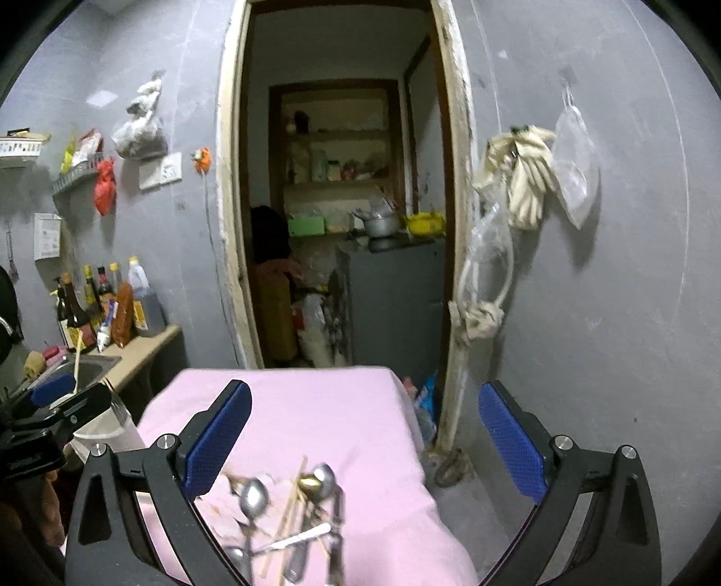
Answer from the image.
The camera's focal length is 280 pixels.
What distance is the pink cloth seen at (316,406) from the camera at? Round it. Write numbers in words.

forty-four centimetres

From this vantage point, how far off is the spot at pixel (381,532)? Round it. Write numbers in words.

twenty-two centimetres

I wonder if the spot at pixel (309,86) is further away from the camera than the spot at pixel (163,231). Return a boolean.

true

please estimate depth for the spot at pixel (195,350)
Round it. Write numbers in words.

eighty-one centimetres

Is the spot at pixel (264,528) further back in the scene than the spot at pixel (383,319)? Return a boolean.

false

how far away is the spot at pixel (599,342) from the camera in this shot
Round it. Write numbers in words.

forty-two centimetres

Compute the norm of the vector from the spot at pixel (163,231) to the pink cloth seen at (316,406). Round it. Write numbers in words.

seventy-one centimetres

